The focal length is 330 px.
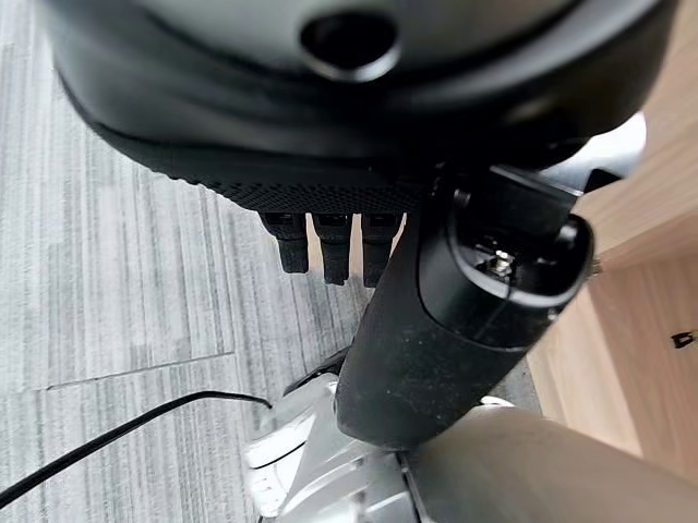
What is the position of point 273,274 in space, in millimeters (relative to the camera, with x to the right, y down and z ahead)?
(-168, -2, 613)

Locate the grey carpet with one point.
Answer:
(110, 272)

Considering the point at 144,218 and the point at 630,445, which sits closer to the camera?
the point at 630,445

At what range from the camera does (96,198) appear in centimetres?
62.3

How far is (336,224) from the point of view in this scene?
129 mm

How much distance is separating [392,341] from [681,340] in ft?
2.227

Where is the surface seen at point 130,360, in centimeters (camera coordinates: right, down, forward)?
(-39.9, 14.5, 56.7)

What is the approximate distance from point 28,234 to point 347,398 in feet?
2.598

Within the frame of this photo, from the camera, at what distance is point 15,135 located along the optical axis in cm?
64.0

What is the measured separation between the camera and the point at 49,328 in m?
0.568

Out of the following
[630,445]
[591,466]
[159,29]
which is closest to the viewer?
[159,29]

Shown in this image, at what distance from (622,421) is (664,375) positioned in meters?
0.102

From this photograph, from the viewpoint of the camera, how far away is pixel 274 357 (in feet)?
1.909

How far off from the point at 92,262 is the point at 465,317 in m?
0.738

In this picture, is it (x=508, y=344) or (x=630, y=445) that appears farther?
(x=630, y=445)

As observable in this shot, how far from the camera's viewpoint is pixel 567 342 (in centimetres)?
52.4

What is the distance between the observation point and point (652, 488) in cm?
9.4

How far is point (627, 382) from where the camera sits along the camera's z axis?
20.19 inches
